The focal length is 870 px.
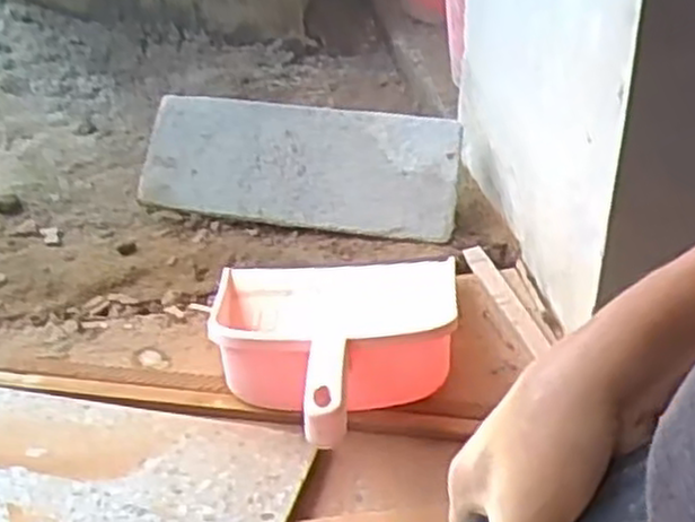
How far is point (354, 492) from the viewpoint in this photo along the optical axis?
629 millimetres

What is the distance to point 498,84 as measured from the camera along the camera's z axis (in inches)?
33.71

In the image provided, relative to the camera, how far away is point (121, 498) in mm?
616

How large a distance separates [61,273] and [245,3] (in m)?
0.582

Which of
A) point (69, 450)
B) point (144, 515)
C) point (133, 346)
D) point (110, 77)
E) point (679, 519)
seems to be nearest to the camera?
point (679, 519)

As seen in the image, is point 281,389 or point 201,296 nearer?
point 281,389

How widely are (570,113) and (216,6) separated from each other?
743 mm

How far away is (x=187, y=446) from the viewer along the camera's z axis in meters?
0.655

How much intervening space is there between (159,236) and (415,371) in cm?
37.6

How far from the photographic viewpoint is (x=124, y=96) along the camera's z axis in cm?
121.6

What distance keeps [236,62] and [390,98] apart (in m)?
0.236

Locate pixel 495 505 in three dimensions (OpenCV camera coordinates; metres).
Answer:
(0.061, 0.101, 0.356)

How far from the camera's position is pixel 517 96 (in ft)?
2.693

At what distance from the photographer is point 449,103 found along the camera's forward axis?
1.118m

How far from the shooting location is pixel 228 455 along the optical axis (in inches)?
25.44

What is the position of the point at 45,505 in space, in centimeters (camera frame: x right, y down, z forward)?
(-21.1, 17.1, 61.5)

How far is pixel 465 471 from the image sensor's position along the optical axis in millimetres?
393

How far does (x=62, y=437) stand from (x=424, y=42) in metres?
0.819

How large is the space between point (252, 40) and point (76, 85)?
0.264m

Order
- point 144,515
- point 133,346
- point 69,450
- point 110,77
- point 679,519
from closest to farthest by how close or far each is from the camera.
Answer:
1. point 679,519
2. point 144,515
3. point 69,450
4. point 133,346
5. point 110,77

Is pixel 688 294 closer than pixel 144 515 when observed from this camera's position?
Yes

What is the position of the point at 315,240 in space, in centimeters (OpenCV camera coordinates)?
(-3.3, -2.1, 88.4)

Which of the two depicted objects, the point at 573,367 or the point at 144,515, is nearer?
the point at 573,367
